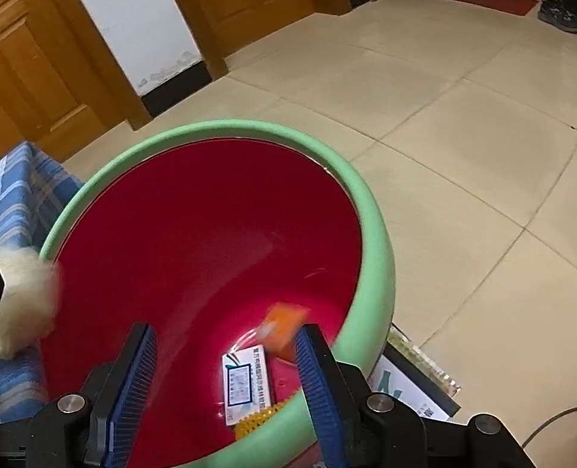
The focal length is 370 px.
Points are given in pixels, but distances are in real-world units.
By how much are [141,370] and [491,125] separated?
45.45 inches

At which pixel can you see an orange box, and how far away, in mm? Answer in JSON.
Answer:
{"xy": [283, 328], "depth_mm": 372}

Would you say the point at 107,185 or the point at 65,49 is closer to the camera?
the point at 107,185

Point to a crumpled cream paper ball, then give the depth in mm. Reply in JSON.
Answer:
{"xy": [16, 307], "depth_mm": 144}

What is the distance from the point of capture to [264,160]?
25.5 centimetres

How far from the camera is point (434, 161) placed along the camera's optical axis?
93.4cm

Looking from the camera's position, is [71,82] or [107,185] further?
[71,82]

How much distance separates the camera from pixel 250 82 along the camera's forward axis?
4.993 ft

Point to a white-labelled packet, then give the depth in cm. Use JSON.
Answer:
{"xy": [244, 382], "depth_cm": 36.3}

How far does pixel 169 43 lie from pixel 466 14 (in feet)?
4.991

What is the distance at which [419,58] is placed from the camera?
132.0 centimetres

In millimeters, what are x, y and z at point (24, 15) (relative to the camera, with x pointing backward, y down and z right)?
(-1102, -982, -1103)

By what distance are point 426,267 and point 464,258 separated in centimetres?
8.8

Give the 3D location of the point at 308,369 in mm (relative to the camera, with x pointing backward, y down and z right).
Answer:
(-101, 39, 6)

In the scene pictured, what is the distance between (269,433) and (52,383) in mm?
135

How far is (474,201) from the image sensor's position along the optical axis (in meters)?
0.815

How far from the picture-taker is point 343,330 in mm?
134

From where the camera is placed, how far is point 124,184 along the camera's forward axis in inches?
10.46

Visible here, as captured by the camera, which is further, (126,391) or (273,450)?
(273,450)

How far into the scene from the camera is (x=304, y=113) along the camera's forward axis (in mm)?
1246
